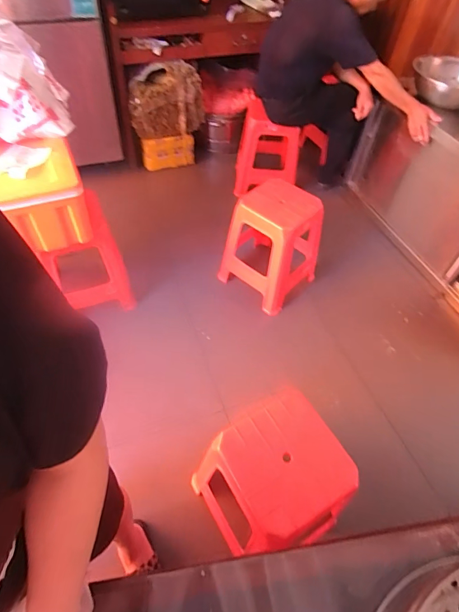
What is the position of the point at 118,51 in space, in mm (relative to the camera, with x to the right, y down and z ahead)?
(-593, -1358, 1986)

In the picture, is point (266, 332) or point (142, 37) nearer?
point (266, 332)

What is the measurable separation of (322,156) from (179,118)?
920mm

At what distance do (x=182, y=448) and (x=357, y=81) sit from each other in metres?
1.909

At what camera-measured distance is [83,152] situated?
2229 millimetres

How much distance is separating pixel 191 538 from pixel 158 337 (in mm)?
757

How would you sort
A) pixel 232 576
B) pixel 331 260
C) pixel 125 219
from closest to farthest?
1. pixel 232 576
2. pixel 331 260
3. pixel 125 219

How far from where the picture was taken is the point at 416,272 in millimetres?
2006

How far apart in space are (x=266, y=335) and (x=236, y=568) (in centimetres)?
120.0

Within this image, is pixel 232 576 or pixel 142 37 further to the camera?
pixel 142 37

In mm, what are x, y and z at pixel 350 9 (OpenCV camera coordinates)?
(550, -1354, 1710)

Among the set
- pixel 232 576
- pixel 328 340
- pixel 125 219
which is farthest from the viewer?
pixel 125 219

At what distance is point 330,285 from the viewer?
6.172ft

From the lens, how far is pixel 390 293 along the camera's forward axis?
191.4 cm

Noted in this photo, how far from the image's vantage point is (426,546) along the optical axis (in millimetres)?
596

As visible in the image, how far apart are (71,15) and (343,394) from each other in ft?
6.764

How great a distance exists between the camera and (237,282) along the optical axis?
1852 millimetres

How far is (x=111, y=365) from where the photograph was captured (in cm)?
147.2

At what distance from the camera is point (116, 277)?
1.686m

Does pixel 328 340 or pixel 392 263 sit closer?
pixel 328 340

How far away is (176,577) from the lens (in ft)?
1.820

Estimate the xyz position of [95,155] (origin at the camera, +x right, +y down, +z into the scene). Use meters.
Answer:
(-0.810, -0.910, 2.269)

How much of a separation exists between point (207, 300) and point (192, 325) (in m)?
0.152
